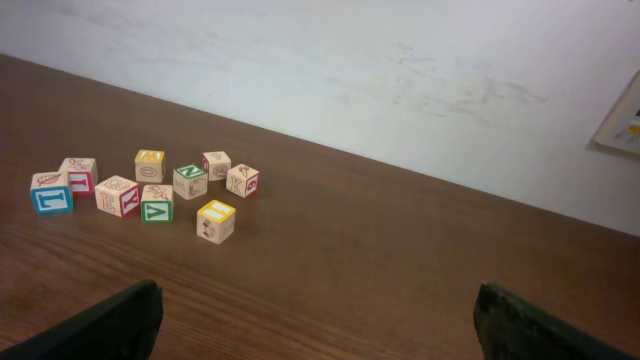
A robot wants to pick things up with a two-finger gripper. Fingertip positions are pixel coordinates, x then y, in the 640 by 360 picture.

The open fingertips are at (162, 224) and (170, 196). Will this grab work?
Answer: Yes

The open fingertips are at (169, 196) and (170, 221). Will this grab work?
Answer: Yes

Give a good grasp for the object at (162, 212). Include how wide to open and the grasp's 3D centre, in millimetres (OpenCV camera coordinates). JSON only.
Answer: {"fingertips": [[126, 224], [185, 198]], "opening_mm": 73, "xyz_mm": [-177, 35, 360]}

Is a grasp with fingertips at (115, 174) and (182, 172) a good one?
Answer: Yes

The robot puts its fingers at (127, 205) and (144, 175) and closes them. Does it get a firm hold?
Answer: No

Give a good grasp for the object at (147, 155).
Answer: [[128, 170], [173, 172]]

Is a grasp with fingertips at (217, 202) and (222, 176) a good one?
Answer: No

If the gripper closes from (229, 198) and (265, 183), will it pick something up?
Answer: Yes

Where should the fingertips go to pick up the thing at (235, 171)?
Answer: [[229, 196], [263, 183]]

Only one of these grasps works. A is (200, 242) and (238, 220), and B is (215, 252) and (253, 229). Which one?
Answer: A

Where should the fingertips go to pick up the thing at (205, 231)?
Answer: [[189, 217], [241, 239]]

